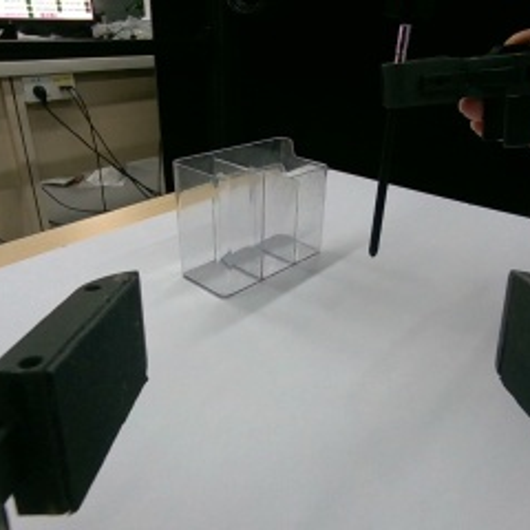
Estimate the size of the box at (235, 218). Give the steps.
Real size ≈ 13.1 cm
Edge pixels: (177, 223), (322, 211)
Size in pixels = √((322 - 177)² + (223 - 211)²) = 145 px
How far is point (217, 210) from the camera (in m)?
0.36
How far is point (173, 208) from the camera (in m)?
0.62
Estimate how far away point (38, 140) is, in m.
1.52
